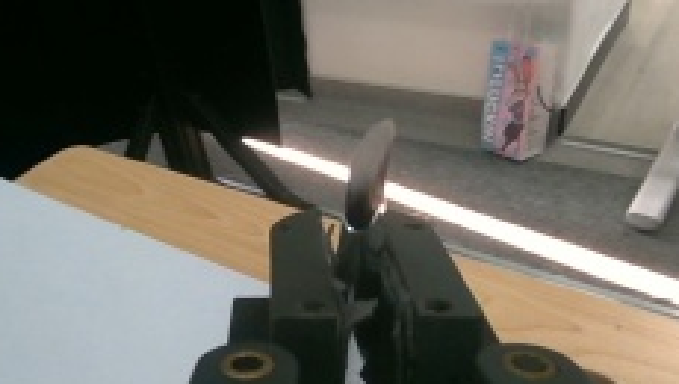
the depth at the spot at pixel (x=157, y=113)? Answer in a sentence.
Relative to the camera, the spot at pixel (x=157, y=113) sits at a depth of 61.6 inches.
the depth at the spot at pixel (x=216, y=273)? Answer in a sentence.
Relative to the camera, the spot at pixel (x=216, y=273) sits at a depth of 17.4 inches.
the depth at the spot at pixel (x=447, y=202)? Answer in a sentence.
Relative to the camera, the spot at pixel (x=447, y=202) sits at a depth of 61.3 inches.
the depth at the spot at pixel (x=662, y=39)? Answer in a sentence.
Relative to the camera, the spot at pixel (x=662, y=39) sits at a depth of 81.2 inches.
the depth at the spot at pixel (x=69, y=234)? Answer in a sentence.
Relative to the camera, the spot at pixel (x=69, y=234) sits at a depth of 19.6 inches.
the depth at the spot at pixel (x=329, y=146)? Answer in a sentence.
Relative to the camera, the spot at pixel (x=329, y=146) sits at a depth of 72.3 inches.
